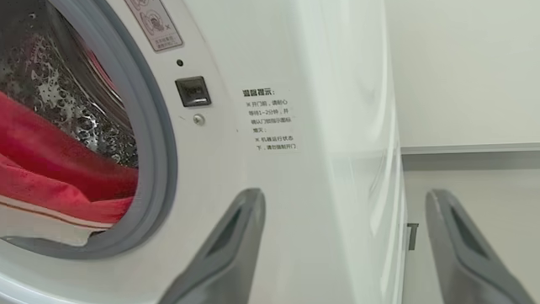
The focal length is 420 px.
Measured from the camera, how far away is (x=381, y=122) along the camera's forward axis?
49.2 centimetres

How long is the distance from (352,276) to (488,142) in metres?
0.665

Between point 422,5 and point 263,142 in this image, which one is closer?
point 263,142

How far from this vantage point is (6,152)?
34.5cm

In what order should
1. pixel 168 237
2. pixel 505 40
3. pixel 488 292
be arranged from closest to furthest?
pixel 488 292 → pixel 168 237 → pixel 505 40

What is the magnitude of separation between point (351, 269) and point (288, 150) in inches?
4.41

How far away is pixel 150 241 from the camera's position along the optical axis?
39.0 cm

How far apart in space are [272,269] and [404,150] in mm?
656

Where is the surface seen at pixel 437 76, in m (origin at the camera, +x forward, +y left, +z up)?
(0.797, -0.333, 0.151)

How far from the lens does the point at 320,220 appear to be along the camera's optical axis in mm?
294

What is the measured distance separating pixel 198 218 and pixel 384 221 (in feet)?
0.737

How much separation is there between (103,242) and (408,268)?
0.492 m

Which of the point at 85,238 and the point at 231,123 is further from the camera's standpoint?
the point at 85,238

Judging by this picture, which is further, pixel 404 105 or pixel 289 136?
pixel 404 105

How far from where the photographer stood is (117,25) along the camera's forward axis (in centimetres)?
28.3

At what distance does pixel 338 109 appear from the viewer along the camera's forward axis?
288 mm

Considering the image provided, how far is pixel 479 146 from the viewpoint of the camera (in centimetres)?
84.6

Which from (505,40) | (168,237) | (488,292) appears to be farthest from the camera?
(505,40)

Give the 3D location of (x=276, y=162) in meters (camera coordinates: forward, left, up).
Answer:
(0.280, -0.004, -0.008)

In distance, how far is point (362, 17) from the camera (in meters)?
0.393

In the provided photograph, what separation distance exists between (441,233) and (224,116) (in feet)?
0.706

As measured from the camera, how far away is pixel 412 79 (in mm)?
818

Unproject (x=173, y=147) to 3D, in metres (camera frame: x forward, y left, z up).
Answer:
(0.326, 0.072, 0.002)
